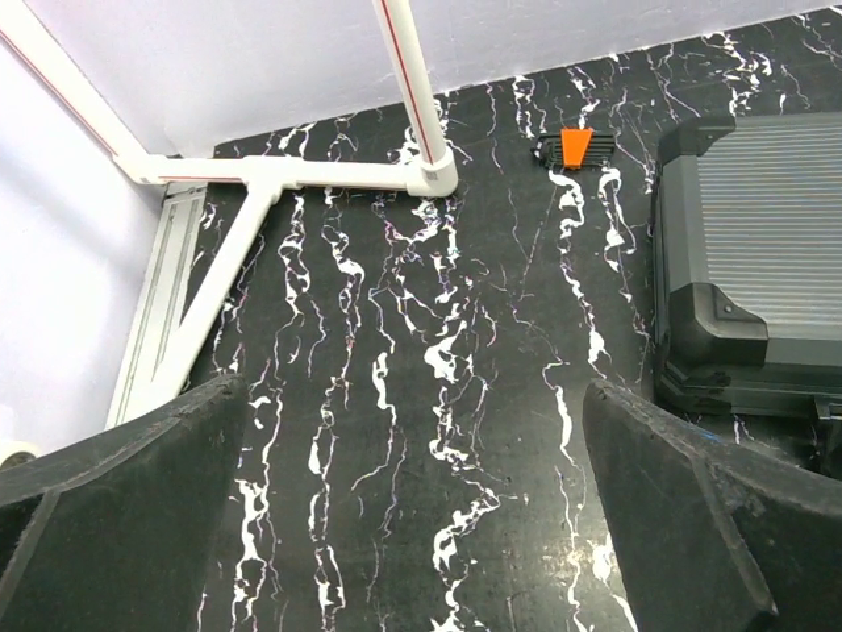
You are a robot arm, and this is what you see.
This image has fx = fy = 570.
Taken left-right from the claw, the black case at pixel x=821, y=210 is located twenty-six centimetres right.
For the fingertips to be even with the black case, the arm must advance twenty centimetres.
